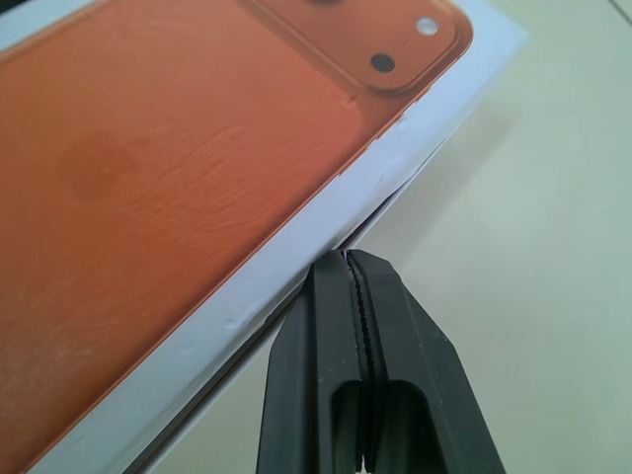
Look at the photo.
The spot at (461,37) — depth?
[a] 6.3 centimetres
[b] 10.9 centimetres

b

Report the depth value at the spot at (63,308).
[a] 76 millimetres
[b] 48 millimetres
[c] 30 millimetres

a

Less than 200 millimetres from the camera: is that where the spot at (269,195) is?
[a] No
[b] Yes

b

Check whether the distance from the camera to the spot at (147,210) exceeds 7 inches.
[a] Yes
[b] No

b

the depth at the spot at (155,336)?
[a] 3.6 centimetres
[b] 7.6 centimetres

b

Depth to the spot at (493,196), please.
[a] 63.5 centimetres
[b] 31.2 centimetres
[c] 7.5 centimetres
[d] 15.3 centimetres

d

